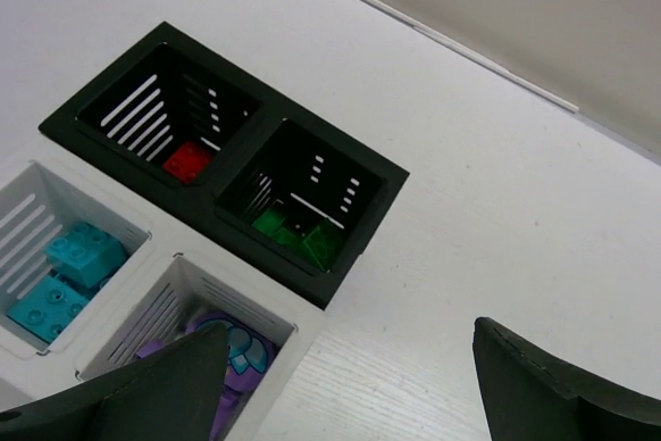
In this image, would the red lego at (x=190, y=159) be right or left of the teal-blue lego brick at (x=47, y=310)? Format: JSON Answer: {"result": "right"}
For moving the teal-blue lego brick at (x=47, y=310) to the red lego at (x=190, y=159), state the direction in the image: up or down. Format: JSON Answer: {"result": "up"}
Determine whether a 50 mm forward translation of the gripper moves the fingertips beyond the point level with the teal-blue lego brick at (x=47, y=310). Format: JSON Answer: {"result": false}
